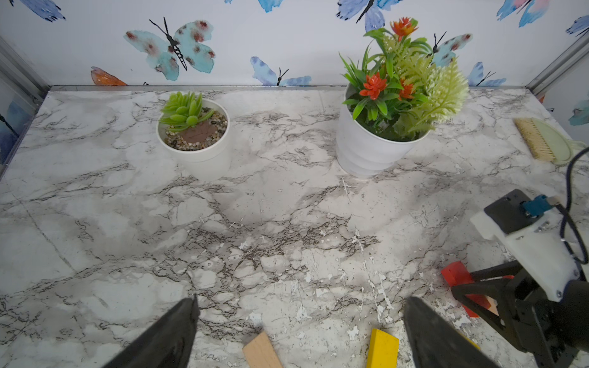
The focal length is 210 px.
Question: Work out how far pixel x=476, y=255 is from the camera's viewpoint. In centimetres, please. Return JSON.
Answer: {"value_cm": 33.5}

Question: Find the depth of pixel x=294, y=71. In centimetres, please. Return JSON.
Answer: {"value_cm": 46.7}

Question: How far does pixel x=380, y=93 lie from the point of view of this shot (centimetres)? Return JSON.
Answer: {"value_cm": 25.2}

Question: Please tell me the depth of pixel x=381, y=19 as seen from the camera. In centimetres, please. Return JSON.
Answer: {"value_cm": 40.5}

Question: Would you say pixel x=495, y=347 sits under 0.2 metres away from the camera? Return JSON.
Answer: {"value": false}

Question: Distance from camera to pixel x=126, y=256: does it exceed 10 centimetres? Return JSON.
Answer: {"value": true}

